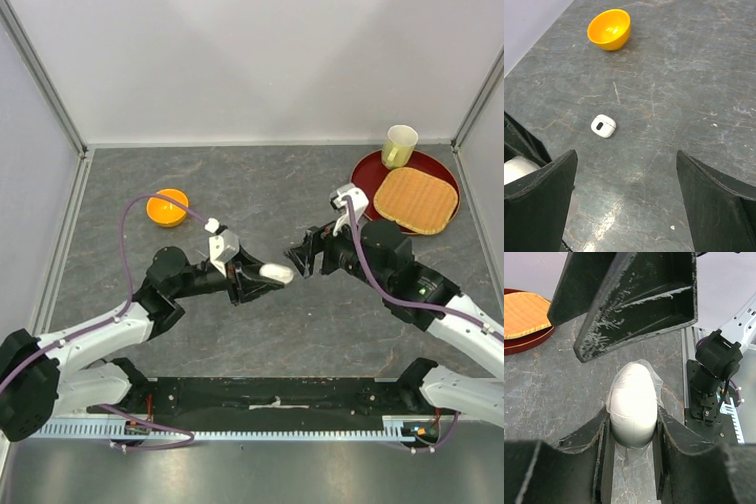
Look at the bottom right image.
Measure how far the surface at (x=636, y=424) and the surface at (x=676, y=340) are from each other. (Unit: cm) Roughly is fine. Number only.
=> 59
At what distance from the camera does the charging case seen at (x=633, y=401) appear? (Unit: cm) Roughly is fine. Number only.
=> 10
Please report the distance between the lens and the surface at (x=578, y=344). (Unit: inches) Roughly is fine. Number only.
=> 5
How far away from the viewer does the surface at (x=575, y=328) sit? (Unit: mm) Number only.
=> 603
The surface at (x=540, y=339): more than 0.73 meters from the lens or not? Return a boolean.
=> false
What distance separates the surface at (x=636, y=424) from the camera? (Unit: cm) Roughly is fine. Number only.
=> 10
